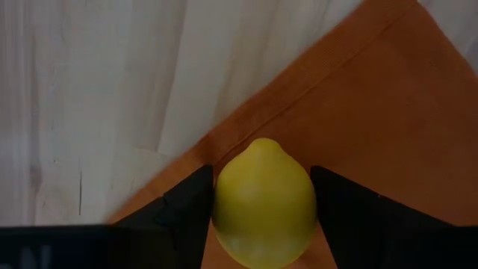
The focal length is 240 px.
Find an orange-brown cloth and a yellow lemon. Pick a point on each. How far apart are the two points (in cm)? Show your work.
Orange-brown cloth: pixel (367, 109), depth ≈ 10.2 cm
Yellow lemon: pixel (264, 219), depth ≈ 8.6 cm
Difference across the image ≈ 6.1 cm
Depth difference = 10.2 - 8.6 = 1.6 cm
Total distance = √(difference across the image² + depth difference²) = √(6.1² + 1.6²) = 6.3 cm
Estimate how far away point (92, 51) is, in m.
0.11
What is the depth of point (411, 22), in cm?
9.1
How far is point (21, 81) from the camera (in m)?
0.12
